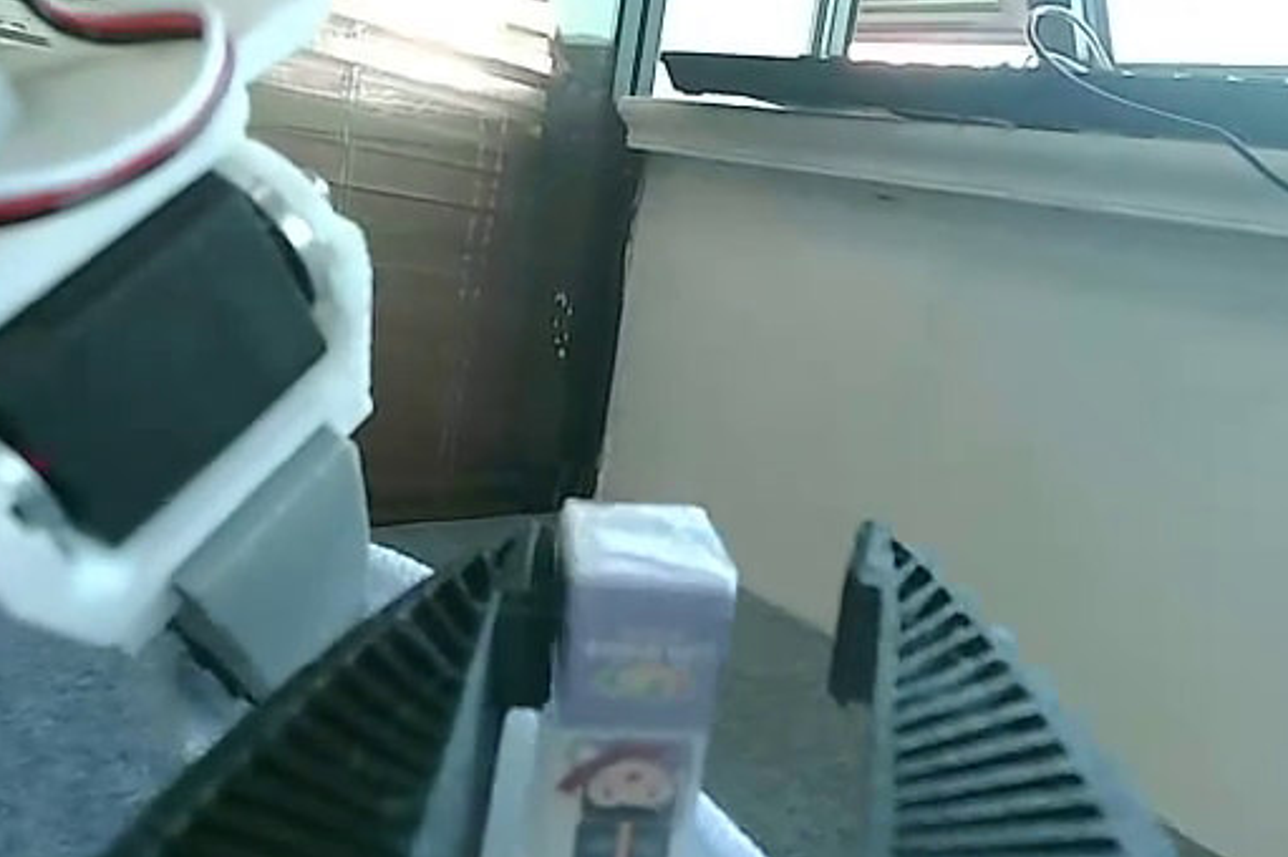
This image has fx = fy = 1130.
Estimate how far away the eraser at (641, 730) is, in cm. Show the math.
True size ≈ 1.8 cm
Edges: (544, 718), (706, 738)
Size in the image = √((706 - 544)² + (738 - 718)²) = 163 px
Depth = focal length × true size / size in the image = 1130 × 1.8 / 163 = 12.5 cm
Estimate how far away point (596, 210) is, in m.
0.765
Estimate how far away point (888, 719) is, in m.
0.094
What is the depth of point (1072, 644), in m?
0.513
